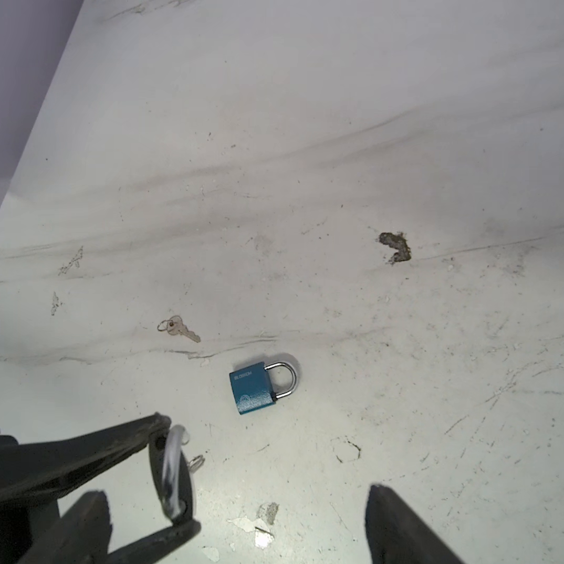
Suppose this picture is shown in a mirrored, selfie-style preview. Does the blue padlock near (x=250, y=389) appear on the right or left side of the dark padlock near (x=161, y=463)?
left
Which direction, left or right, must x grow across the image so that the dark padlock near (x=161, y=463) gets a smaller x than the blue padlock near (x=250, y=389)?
right
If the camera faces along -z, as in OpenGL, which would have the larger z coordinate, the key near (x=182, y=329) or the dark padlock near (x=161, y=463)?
the dark padlock
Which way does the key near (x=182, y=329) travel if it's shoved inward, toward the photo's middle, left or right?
right
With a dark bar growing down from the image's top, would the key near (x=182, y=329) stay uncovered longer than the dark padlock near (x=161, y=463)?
no
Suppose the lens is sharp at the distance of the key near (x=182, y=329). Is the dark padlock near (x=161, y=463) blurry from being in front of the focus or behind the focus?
in front of the focus
